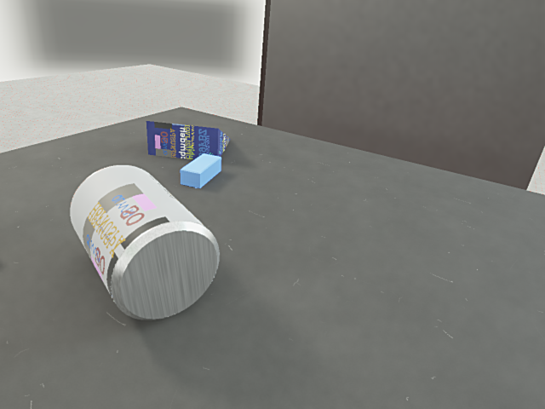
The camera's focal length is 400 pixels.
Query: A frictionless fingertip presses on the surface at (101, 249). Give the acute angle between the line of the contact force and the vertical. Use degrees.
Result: 67 deg
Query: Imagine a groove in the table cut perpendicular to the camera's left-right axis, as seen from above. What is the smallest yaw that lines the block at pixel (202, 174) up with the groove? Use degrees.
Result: 15 deg
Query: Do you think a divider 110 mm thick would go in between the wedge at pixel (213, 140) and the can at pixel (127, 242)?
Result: yes
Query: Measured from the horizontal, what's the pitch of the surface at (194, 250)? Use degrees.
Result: 90 deg
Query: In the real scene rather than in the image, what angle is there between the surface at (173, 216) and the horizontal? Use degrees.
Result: 11 deg
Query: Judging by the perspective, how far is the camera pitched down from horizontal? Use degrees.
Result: 27 deg
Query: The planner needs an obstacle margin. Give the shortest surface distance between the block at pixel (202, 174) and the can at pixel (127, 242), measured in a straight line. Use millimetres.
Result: 104 mm
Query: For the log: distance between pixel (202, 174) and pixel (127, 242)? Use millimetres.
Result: 227 mm
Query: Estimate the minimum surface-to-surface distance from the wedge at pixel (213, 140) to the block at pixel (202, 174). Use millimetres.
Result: 25 mm
